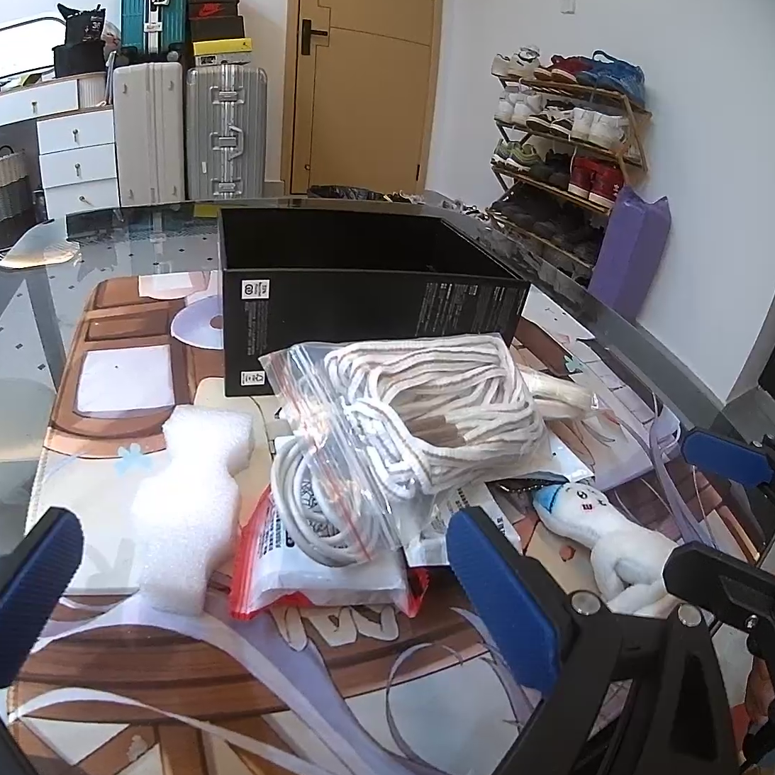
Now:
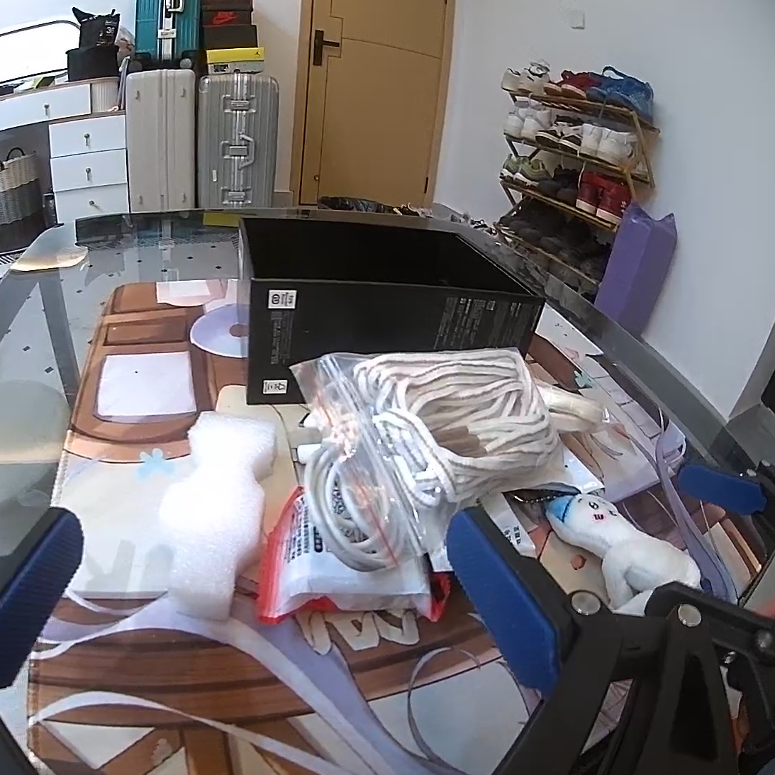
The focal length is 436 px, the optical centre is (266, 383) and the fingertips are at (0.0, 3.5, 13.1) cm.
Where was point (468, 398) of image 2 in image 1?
[446, 386]
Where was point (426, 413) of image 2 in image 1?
[401, 403]
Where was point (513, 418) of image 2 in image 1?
[495, 406]
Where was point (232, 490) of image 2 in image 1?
[205, 484]
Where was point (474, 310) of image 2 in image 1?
[456, 296]
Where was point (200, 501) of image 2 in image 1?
[173, 496]
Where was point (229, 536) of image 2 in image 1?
[201, 530]
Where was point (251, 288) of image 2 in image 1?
[224, 279]
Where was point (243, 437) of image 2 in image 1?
[218, 430]
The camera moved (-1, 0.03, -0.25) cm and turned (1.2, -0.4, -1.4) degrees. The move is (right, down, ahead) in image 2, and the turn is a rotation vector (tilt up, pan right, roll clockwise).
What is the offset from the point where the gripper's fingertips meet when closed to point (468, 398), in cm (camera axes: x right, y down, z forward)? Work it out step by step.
In image 1: (446, 386)
Lens distortion: too large to triangulate
Depth by eye ≈ 15.9 cm
Right of the camera ≈ 8.0 cm
Down from the camera ≈ 0.6 cm
From the fingertips = (right, down, depth) - fingertips = (8.0, 0.6, 15.9) - (0.0, 3.5, 13.1) = (8.0, -2.9, 2.8) cm
Between the fingers? no
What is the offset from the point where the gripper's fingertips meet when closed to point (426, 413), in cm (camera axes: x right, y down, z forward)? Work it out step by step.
In image 1: (401, 403)
Lens distortion: too large to triangulate
Depth by eye ≈ 15.0 cm
Right of the camera ≈ 5.8 cm
Down from the camera ≈ 1.1 cm
From the fingertips = (right, down, depth) - fingertips = (5.8, 1.1, 15.0) - (0.0, 3.5, 13.1) = (5.8, -2.4, 1.9) cm
Between the fingers? no
